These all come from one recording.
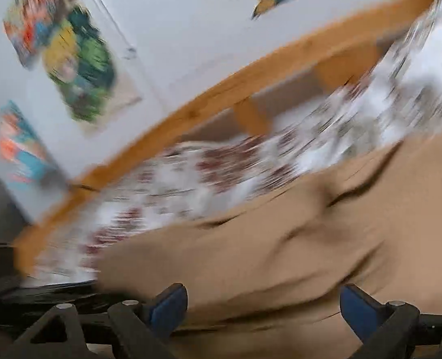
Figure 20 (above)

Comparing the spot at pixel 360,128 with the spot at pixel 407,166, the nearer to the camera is the spot at pixel 407,166.
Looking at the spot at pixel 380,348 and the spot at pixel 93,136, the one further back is the spot at pixel 93,136.
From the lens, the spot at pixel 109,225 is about 60.9cm away.
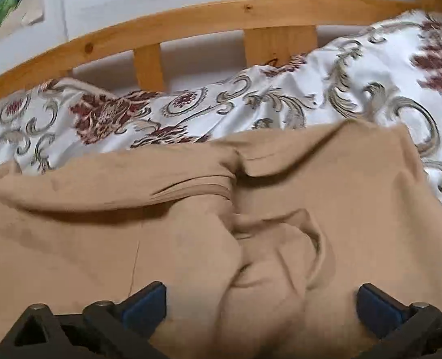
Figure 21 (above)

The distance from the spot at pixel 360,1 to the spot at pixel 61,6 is 58.6cm.
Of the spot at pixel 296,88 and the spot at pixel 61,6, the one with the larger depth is the spot at pixel 61,6.
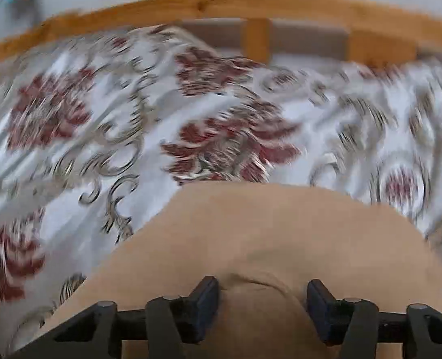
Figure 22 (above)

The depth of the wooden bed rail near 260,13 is 49.4cm.
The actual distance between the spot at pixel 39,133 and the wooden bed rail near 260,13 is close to 42.3cm.
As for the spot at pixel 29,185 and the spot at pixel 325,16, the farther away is the spot at pixel 325,16.
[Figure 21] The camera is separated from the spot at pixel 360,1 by 41.0cm.
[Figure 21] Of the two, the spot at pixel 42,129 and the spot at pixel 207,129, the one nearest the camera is the spot at pixel 207,129.
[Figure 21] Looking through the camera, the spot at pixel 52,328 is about 7.1cm away.
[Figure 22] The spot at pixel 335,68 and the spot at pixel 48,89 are 48.9cm apart.
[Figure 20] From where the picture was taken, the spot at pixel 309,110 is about 56.3cm away.
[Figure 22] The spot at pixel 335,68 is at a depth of 46.3cm.
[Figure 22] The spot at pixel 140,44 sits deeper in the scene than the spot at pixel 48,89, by 8.3cm.
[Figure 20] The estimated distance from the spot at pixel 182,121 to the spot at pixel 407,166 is 52.5cm.
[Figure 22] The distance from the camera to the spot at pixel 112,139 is 40.5cm.
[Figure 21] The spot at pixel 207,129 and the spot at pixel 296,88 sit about 11.6cm from each other.
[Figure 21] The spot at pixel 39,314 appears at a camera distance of 7.7cm.
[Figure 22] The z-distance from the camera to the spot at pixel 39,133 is 41.7cm.
